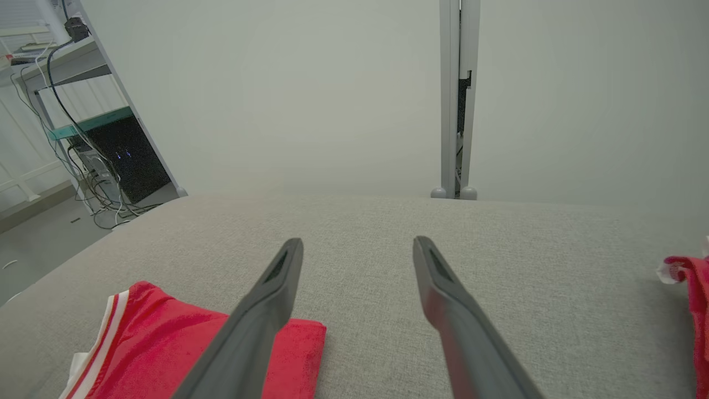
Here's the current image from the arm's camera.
<question>Camera distance of the spot at <513, 260>? Measure in metres.</question>
<answer>0.275</answer>
<question>Report the depth value at the spot at <363, 296>. Measure in metres.</question>
<answer>0.267</answer>
<question>Camera-to-spot at <105, 196> range? Measure in metres.</question>
<answer>1.356</answer>
<question>Is it the spot at <100, 177> or the spot at <221, 30> that's closer to the camera?</question>
<answer>spot at <221, 30></answer>
<question>What distance separates the spot at <602, 379> from the camera? Measure in metres.</question>
<answer>0.174</answer>
<question>Camera distance of the spot at <540, 59>? Measure in metres.</question>
<answer>0.491</answer>
